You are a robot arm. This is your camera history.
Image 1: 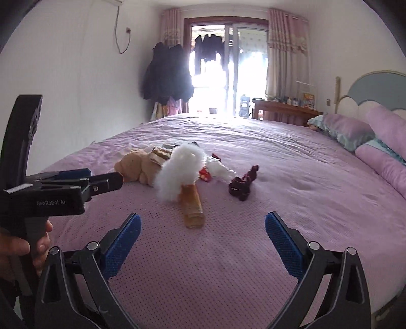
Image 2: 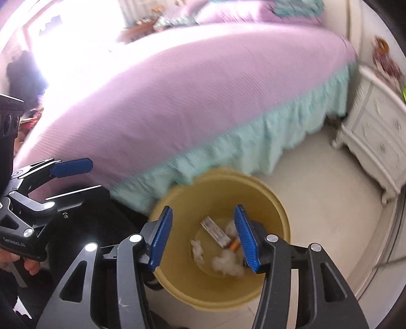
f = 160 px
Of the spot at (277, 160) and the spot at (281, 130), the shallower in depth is the spot at (281, 130).
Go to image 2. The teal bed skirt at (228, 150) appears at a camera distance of 13.1 in.
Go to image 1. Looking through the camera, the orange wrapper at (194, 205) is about 9.1 in away.
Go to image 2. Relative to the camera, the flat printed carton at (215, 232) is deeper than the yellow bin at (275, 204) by 7.9 in.
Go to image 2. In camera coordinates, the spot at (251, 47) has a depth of 8.1 in.
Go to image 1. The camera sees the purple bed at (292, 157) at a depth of 20.6 in.
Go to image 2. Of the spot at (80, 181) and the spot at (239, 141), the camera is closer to the spot at (80, 181).
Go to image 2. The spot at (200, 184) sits 14.0 in from the camera.
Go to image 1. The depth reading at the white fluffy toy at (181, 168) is 10.6 in.
